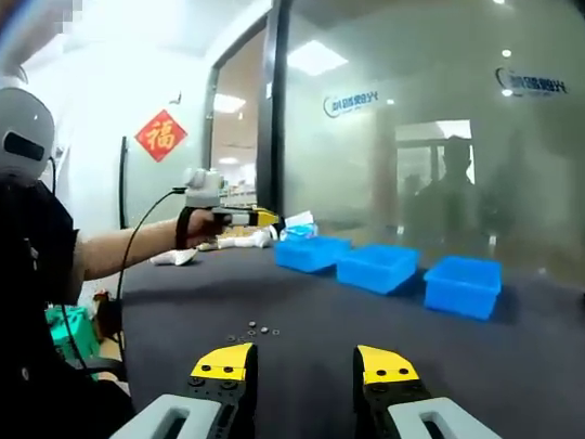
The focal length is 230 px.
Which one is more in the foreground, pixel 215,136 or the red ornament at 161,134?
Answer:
red ornament at 161,134
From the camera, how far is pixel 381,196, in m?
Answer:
0.691
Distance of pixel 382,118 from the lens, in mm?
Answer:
658
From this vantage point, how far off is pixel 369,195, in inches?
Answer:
28.5
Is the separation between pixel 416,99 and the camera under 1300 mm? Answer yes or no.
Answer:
yes
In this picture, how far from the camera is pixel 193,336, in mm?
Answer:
231
